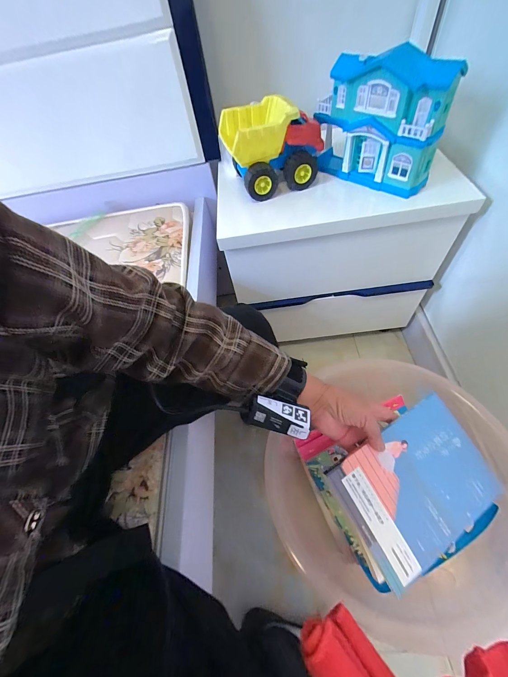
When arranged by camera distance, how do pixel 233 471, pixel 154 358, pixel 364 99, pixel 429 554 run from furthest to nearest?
pixel 233 471
pixel 364 99
pixel 429 554
pixel 154 358

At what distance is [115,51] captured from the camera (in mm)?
592

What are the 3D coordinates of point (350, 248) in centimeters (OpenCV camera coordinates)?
(21.0, -19.5, 59.0)

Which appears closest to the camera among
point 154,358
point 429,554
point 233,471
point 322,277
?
point 154,358

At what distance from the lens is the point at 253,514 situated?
688 mm

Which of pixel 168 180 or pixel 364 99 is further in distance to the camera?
pixel 168 180

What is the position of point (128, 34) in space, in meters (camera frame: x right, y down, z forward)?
(-0.259, -0.628, 0.561)

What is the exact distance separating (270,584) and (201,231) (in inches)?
37.46

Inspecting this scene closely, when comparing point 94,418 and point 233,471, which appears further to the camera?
point 233,471

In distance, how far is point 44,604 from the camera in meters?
0.243

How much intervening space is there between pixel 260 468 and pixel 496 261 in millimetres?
784

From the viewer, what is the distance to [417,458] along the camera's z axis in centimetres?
35.5

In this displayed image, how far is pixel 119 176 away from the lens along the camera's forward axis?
29.19 inches

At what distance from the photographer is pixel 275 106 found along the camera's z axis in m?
0.537

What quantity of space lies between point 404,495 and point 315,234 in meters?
0.453

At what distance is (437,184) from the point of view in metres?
0.547

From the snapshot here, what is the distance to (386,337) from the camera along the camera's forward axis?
90.7 cm

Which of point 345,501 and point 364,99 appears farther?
point 364,99

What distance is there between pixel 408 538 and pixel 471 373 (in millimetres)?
625

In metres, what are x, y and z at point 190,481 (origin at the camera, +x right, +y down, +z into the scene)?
(-0.090, 0.203, 0.385)

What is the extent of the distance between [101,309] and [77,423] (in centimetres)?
17.8

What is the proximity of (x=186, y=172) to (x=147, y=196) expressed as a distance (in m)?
0.147

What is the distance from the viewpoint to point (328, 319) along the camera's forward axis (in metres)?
0.786
